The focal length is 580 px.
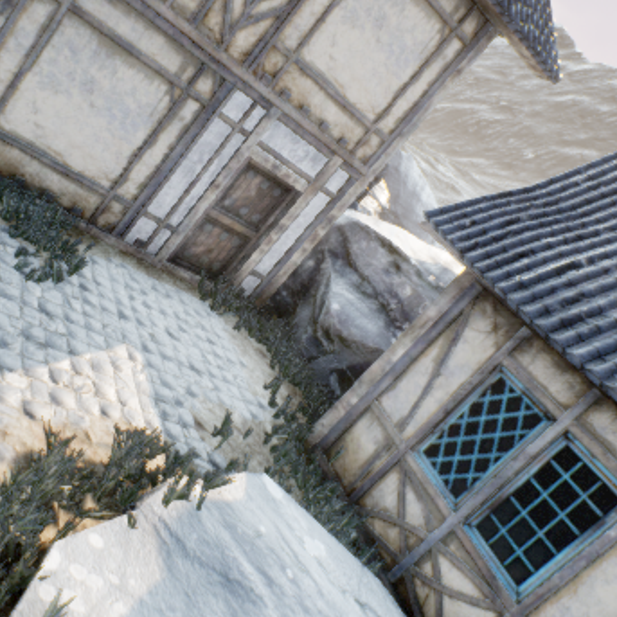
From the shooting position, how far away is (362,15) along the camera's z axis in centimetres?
748

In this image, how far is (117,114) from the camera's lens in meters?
6.88

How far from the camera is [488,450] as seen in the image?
610 cm

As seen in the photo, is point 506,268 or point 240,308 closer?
point 506,268

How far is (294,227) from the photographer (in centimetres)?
921

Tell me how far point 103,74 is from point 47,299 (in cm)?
287

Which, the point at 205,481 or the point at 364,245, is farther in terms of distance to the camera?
the point at 364,245

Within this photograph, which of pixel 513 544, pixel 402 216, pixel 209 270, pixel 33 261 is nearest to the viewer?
pixel 513 544

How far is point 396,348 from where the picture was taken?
23.7 feet

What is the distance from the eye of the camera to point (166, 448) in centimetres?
521

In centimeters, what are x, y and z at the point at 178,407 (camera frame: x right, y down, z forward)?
(-140, 102, 615)

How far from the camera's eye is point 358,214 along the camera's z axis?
12.2m

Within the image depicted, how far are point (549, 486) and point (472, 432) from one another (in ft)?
2.75

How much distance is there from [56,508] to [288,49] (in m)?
6.01

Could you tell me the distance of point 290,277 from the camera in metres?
11.0

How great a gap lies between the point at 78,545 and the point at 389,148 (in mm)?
7251

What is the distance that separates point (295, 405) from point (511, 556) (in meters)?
3.40

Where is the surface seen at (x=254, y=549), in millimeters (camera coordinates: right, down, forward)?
(-453, 1814, 4675)

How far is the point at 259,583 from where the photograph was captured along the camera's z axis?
4.39 metres

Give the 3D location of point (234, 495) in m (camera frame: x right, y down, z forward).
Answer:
(-0.68, 1.59, 5.21)

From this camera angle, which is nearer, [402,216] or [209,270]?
[209,270]

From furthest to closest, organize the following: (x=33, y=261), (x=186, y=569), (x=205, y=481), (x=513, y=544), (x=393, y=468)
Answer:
(x=393, y=468), (x=33, y=261), (x=513, y=544), (x=205, y=481), (x=186, y=569)

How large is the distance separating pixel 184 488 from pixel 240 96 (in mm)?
5174
